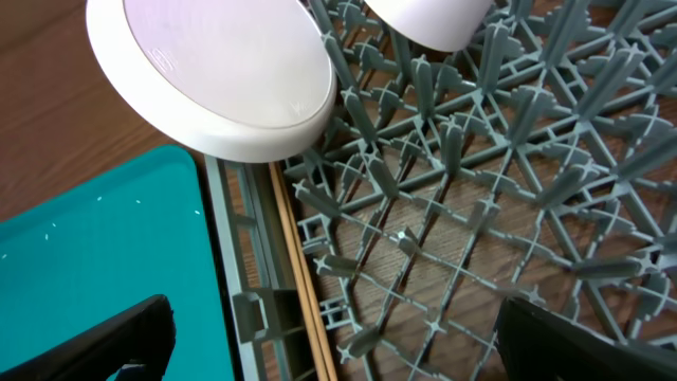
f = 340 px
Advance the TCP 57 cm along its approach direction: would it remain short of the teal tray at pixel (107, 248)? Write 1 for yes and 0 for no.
0
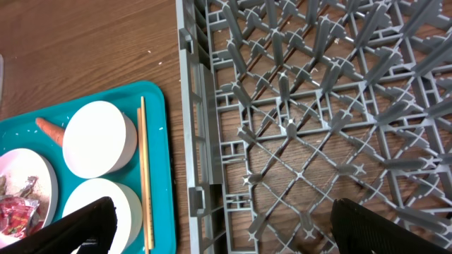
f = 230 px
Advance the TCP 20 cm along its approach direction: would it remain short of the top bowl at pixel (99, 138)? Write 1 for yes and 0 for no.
1
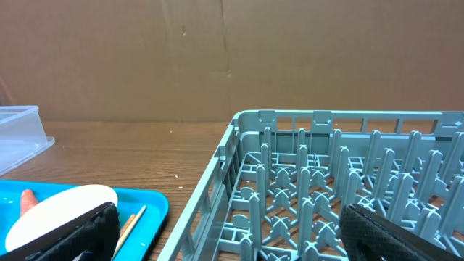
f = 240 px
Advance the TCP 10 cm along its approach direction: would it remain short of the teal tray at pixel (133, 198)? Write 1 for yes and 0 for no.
1
